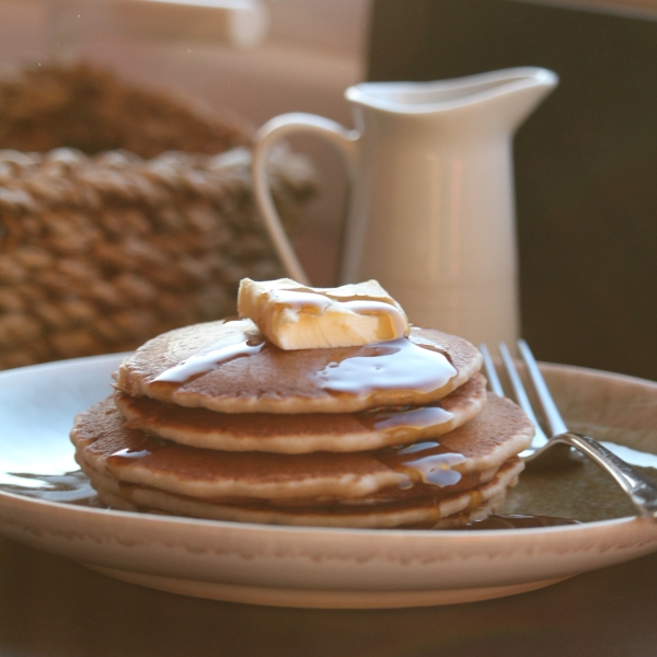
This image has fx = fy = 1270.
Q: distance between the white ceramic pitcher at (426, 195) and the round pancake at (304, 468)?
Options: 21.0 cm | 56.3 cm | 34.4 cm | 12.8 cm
21.0 cm
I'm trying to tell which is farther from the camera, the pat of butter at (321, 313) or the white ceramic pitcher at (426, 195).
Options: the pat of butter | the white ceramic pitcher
the white ceramic pitcher
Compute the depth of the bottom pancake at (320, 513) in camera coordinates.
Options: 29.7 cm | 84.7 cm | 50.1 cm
29.7 cm
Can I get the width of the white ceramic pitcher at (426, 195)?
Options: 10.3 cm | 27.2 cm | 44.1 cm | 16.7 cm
10.3 cm
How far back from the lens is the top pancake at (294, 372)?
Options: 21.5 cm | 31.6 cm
31.6 cm
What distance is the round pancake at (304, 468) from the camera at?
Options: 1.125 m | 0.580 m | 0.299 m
0.299 m
